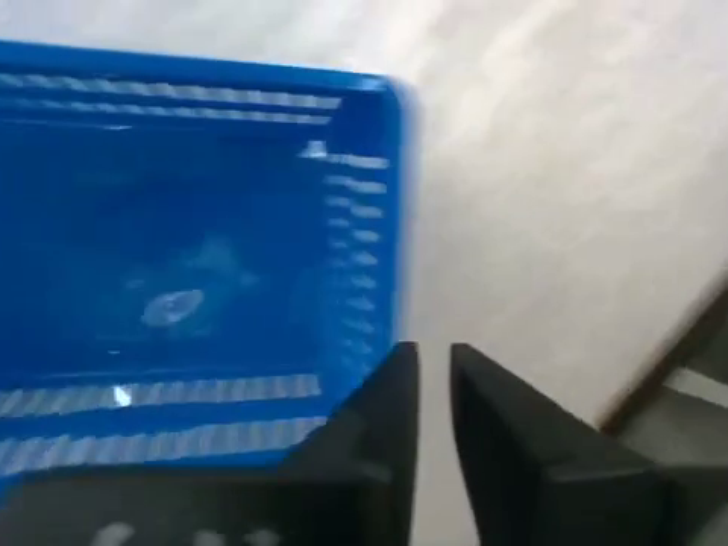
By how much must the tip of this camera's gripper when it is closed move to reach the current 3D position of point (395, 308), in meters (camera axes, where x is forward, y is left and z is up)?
(0.033, 0.007, 0.010)

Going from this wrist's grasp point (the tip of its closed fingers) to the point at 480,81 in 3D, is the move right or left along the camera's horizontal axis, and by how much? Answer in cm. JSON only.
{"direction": "right", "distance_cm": 2.8}

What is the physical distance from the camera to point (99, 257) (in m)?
0.17

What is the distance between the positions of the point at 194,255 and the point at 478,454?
13.5cm

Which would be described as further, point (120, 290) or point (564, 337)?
point (564, 337)

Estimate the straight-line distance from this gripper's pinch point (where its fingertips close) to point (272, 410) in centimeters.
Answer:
8.9

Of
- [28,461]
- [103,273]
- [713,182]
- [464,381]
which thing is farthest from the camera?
[713,182]

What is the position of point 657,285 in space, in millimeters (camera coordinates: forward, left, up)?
(224, -139, -6)

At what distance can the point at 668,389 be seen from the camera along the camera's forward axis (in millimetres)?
243

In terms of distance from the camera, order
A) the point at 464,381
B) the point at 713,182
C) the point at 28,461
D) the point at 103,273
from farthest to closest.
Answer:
the point at 713,182 → the point at 103,273 → the point at 28,461 → the point at 464,381

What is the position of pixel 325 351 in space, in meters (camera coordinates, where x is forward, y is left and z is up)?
(0.194, 0.015, -0.031)

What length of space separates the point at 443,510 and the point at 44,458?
17.0cm

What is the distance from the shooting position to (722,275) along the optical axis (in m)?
0.23

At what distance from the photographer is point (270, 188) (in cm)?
17.9

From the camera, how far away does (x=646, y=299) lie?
22.5 cm

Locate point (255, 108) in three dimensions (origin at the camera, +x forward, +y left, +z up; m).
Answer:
(0.163, 0.035, 0.054)

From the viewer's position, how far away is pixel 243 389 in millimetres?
187

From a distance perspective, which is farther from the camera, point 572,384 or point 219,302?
point 572,384

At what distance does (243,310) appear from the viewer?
189 mm

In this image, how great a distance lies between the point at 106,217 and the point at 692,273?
25.2cm

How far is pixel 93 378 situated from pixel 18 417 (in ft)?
0.08

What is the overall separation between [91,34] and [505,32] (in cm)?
14.1

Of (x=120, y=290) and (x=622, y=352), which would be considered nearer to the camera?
(x=120, y=290)

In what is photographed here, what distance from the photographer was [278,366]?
0.19 m

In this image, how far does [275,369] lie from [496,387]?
12.9 cm

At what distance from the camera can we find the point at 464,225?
0.20m

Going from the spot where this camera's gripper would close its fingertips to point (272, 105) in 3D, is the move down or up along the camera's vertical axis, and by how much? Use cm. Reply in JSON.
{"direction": "up", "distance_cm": 7.5}
